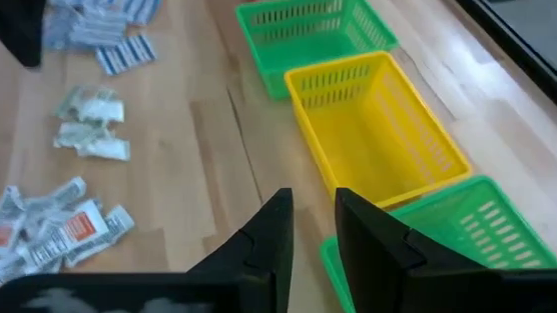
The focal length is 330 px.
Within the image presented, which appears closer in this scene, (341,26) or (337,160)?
(337,160)

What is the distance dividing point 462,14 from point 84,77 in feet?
1.652

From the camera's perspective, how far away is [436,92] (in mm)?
373

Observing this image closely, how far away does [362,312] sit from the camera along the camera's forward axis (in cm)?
8.2

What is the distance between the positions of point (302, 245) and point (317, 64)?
0.556 feet

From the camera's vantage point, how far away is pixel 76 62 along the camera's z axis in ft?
1.291

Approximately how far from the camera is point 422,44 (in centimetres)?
41.7

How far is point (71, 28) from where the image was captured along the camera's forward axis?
0.412 meters

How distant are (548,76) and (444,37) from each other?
0.423 ft

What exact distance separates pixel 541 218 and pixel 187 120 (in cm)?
35.9

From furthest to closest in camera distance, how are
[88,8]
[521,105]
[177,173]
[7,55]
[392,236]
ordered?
[88,8] > [7,55] > [521,105] > [177,173] > [392,236]

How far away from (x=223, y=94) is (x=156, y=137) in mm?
87

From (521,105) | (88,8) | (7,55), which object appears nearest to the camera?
(521,105)

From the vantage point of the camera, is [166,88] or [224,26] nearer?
[166,88]

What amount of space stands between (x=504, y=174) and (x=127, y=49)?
44.6 cm

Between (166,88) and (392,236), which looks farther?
(166,88)

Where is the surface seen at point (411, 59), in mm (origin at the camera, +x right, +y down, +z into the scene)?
(168, -123, 402)

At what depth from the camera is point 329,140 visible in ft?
1.097

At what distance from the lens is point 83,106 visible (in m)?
0.351

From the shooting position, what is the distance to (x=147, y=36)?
0.418 meters

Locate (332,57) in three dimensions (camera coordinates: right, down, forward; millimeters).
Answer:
(67, -123, 399)

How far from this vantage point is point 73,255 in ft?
0.876

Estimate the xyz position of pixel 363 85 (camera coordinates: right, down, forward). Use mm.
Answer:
(91, -77, 347)
